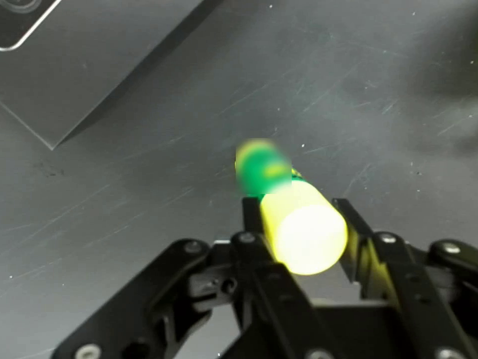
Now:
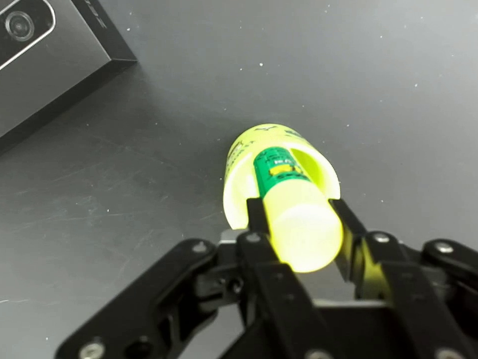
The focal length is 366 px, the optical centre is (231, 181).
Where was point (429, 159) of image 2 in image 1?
out of view
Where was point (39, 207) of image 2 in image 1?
[200, 160]
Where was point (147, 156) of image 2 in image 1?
[361, 44]
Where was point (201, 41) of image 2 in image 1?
out of view
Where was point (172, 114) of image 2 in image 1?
out of view
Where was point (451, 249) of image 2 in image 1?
on the gripper
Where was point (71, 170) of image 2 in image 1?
[245, 90]
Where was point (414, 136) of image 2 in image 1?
out of view
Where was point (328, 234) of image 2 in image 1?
moved
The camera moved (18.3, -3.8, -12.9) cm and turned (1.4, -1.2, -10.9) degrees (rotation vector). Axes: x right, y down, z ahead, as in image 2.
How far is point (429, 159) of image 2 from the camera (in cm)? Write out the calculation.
Match in image 1: out of view, so can't triangulate
Estimated depth ≈ 35.9 cm
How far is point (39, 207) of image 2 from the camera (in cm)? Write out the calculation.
Match in image 1: (200, 160)
Lens distortion: small
Without the rotation = (200, 160) rotated by (-1.4, 1.2, 10.9) degrees = (211, 164)
Shift in x = 211 - 39 = 172 px
Pixels from centre = 211 - 231 = -20 px
Depth = (focal length · move right - pixels from centre · move ahead) / shift = (366 · 18.3 - (-20) · (-12.9)) / 172 = (6697.8 - 258) / 172 = 6439.8 / 172 = 37.4 cm
